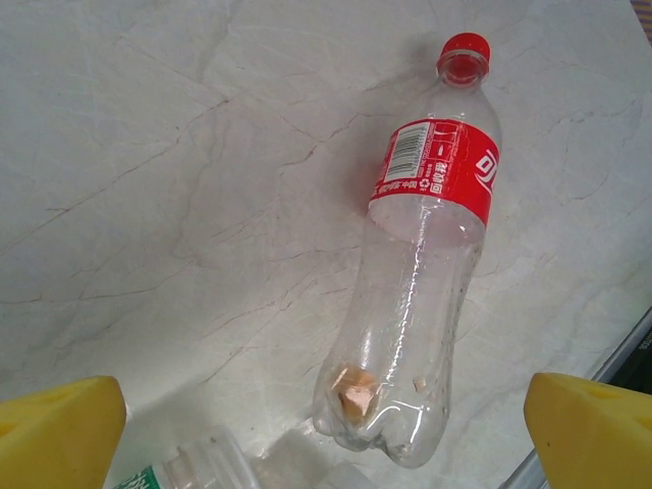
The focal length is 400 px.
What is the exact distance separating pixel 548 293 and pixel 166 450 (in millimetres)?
270

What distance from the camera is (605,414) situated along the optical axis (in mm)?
69

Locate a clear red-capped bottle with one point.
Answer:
(428,255)

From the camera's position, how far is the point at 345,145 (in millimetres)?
242

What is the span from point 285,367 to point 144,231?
0.096 meters

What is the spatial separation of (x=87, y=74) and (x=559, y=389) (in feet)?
0.727

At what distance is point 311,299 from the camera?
0.216m

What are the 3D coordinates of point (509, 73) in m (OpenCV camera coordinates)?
(0.153, -0.139, 0.319)

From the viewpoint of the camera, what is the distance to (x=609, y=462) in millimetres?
68

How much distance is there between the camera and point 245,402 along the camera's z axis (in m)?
0.192

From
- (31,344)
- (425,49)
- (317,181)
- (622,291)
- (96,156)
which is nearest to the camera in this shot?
(31,344)

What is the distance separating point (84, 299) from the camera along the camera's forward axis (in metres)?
0.172

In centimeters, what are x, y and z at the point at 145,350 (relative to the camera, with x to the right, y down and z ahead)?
(-7.8, 4.7, 17.8)

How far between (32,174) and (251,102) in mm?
111

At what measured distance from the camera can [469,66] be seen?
0.797 feet

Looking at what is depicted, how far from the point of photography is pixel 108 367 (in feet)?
0.561

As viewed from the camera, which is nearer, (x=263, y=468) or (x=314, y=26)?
(x=263, y=468)

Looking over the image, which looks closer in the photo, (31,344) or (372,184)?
(31,344)
